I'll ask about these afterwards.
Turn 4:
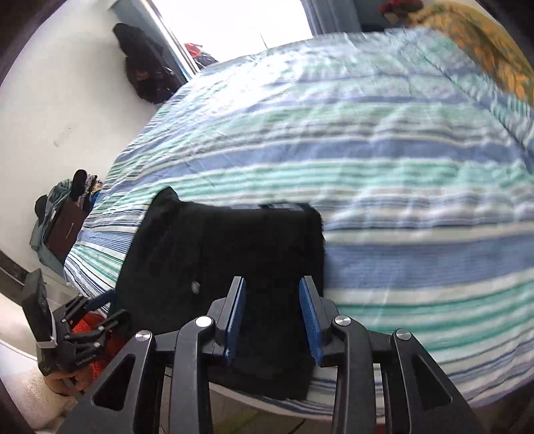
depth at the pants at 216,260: 9.3 inches
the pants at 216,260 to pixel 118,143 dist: 96.0 inches
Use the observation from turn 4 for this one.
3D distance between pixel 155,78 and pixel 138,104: 16.3 inches
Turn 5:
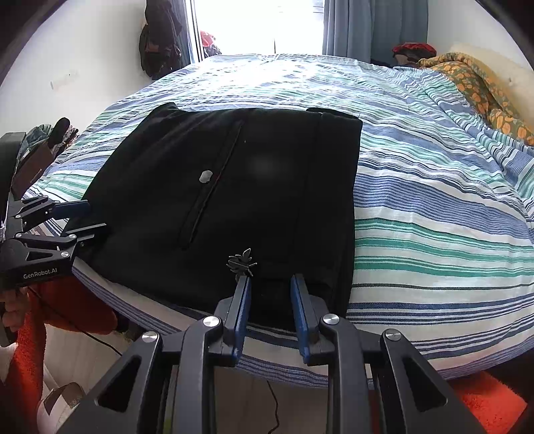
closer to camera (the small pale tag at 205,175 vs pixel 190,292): pixel 190,292
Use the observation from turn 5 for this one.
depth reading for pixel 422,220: 6.4 inches
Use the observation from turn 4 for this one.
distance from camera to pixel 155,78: 67.9 inches
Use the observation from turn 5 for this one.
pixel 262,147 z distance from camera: 6.2 inches
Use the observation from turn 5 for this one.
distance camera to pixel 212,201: 5.7 inches
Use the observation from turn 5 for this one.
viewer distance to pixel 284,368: 4.5 inches
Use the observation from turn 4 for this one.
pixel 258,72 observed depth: 27.9 inches
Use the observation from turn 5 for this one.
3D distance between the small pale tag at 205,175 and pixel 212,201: 1.1 inches
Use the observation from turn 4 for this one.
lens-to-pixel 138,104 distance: 73.7 inches
